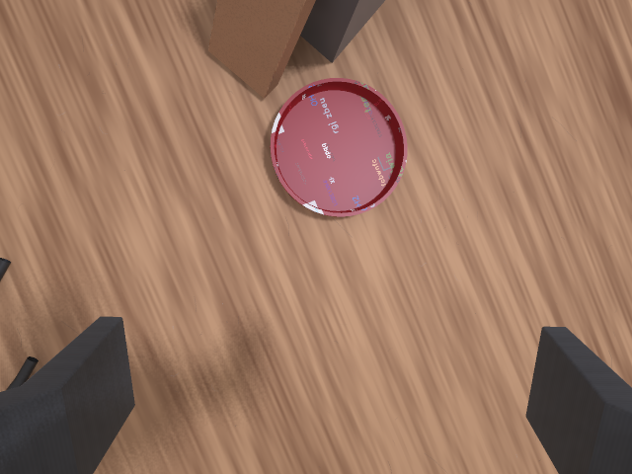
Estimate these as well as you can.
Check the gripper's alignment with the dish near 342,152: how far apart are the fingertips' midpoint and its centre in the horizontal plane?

10 centimetres

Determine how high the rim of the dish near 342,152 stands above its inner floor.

1 centimetre

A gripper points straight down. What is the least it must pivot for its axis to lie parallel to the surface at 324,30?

0 degrees

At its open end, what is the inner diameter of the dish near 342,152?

8 centimetres

